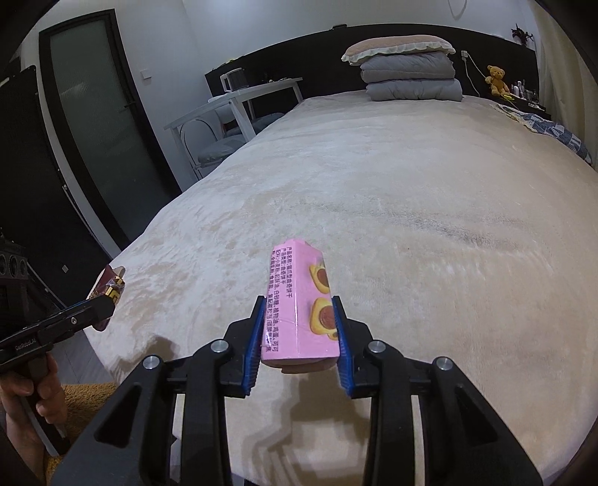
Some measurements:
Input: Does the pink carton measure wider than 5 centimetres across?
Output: no
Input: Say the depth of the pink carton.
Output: 9.1 centimetres
